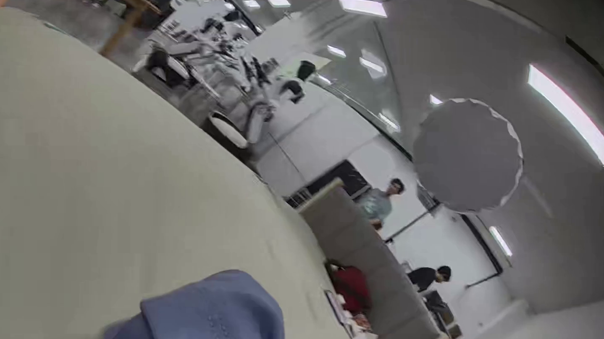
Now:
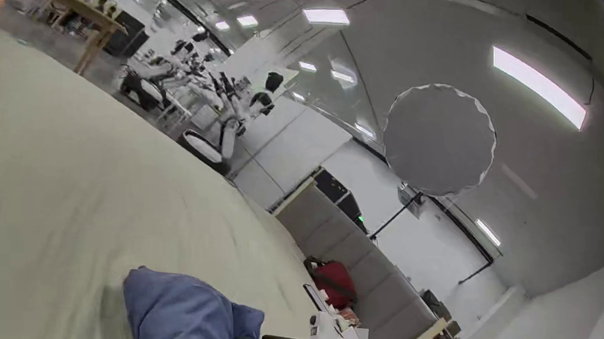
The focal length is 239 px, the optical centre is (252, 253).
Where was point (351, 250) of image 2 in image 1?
[370, 258]
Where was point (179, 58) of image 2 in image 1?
[208, 36]
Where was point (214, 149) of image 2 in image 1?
[239, 134]
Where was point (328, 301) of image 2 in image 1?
[344, 306]
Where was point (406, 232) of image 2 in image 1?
[422, 234]
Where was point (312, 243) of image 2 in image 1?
[333, 245]
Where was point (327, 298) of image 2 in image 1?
[344, 303]
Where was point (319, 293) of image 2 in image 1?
[337, 298]
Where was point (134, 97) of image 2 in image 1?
[160, 73]
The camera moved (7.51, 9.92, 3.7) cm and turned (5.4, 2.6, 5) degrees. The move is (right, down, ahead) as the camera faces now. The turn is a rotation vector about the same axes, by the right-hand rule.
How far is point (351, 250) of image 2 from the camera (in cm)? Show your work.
Same point in image 1: (370, 258)
Lens distortion: too large to triangulate
Estimated depth ≈ 119.7 cm
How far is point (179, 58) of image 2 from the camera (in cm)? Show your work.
Same point in image 1: (208, 36)
Lens distortion: too large to triangulate
Estimated depth ≈ 258.7 cm
